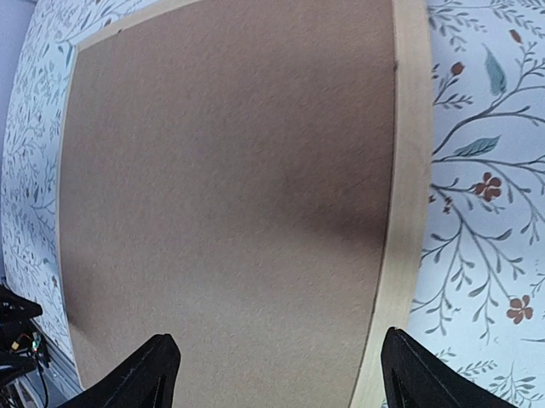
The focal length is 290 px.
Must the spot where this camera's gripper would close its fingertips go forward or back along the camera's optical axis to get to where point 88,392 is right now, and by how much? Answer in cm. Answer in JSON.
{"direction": "back", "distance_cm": 4.1}

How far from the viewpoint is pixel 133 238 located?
204 mm

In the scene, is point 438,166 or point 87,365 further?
point 87,365

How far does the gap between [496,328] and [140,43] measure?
32.9 cm

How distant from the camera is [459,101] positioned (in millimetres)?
131

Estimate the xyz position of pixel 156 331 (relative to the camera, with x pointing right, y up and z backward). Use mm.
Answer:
(-92, -101, -199)

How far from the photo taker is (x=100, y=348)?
0.236m

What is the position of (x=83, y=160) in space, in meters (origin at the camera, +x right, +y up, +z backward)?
(-0.180, 0.040, -0.232)

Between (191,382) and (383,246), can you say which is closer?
(383,246)

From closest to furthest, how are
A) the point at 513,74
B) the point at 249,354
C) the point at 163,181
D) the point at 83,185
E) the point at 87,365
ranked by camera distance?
the point at 513,74
the point at 249,354
the point at 163,181
the point at 83,185
the point at 87,365

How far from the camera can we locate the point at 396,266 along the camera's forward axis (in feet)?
0.449

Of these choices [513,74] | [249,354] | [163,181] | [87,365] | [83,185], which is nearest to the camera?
[513,74]

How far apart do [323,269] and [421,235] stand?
0.054 metres

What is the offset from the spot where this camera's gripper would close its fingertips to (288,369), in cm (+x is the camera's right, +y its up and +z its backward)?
(0.7, -4.9, -6.4)

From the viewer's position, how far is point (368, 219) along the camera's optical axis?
0.140m

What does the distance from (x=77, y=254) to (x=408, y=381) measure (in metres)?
0.290

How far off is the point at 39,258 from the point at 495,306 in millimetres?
543

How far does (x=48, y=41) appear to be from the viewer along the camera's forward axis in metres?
0.343

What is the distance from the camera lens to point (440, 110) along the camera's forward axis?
0.136m

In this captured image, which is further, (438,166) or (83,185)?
(83,185)

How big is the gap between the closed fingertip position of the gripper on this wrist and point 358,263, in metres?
0.067

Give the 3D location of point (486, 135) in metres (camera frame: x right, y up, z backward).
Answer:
(0.115, 0.037, -0.126)

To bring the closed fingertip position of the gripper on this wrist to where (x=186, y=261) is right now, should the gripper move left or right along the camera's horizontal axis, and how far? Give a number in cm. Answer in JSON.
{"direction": "left", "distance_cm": 5.9}

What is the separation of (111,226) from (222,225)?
114 mm

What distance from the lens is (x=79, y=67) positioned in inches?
9.67

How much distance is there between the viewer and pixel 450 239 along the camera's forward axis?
0.137 meters

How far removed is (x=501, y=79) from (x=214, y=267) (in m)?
0.206
